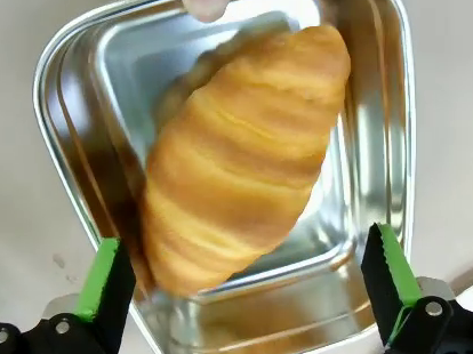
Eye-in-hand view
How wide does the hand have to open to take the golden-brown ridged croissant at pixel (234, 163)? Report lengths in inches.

The estimated width of the golden-brown ridged croissant at pixel (234, 163) is 2.4 inches.

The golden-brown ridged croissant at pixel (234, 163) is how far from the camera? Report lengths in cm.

Seen from the camera, the golden-brown ridged croissant at pixel (234, 163) lies at a depth of 15.2 centimetres.

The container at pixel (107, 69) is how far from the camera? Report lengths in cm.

Measured from the camera, the container at pixel (107, 69) is 17.1 centimetres away.

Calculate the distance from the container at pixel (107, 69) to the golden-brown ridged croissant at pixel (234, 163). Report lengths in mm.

The estimated distance from the golden-brown ridged croissant at pixel (234, 163) to the container at pixel (107, 69) is 68 millimetres.

